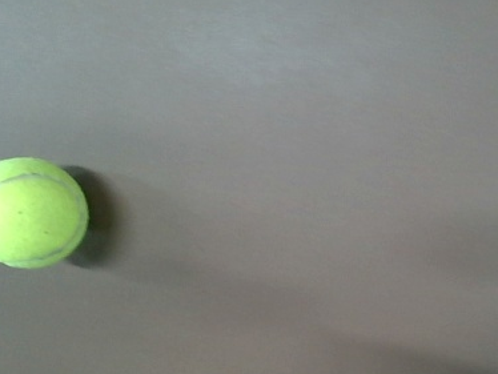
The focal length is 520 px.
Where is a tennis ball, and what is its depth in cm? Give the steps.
Pixel: (24, 212)
Edge pixels: (25, 157), (25, 268)
Size in the image = 268 - 157 = 111 px
True size: about 6.4 cm
Distance = focal length * true size / size in the image = 520 * 6.4 / 111 = 30.0 cm
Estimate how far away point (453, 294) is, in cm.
28.1
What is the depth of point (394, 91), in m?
0.270
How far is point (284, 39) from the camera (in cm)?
28.1
